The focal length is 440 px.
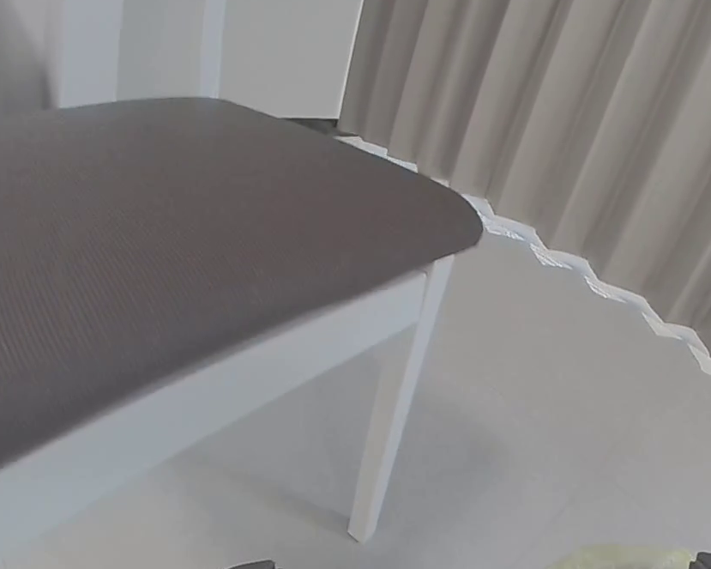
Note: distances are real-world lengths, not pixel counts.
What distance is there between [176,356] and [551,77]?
4.923ft

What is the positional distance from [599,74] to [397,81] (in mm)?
908

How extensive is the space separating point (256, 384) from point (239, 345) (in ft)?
0.127

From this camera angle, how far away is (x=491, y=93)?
149.0 cm

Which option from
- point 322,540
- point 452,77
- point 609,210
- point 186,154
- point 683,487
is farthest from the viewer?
point 452,77

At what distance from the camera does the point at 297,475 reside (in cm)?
59.8

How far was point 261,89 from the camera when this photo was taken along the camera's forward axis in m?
1.867

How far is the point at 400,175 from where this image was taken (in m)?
0.334

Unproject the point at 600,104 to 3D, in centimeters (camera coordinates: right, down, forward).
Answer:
(71.6, -58.1, 118.7)

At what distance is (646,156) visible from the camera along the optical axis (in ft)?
3.642

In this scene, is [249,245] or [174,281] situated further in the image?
[249,245]

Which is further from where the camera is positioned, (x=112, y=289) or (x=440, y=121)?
(x=440, y=121)

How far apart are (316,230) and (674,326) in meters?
1.340

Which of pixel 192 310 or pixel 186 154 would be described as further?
pixel 186 154

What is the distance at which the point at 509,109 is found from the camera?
149.2cm

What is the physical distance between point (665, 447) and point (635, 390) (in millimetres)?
177

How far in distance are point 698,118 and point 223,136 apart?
1.254 meters

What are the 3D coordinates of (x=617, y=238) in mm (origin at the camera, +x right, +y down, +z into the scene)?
(794, -164, 1217)

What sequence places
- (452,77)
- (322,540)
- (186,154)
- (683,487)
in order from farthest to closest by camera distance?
(452,77) > (683,487) > (322,540) > (186,154)

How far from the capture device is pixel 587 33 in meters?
1.196

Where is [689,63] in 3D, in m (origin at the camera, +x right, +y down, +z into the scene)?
(0.877, -0.662, 0.955)

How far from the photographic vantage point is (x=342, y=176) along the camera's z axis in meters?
0.307

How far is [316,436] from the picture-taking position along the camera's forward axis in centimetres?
66.6
